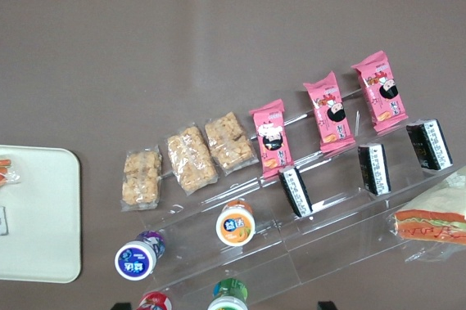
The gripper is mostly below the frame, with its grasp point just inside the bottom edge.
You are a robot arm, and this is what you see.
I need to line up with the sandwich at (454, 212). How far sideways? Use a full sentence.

The off-center distance of the sandwich at (454, 212) from the gripper centerline is 0.249m right.

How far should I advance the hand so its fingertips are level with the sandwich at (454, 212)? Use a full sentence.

The approach-axis offset between the TCP and the sandwich at (454, 212) is 0.214m.

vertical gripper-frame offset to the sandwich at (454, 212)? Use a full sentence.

Relative to where the jaws point in the wrist view, the sandwich at (454, 212) is 0.008m up.

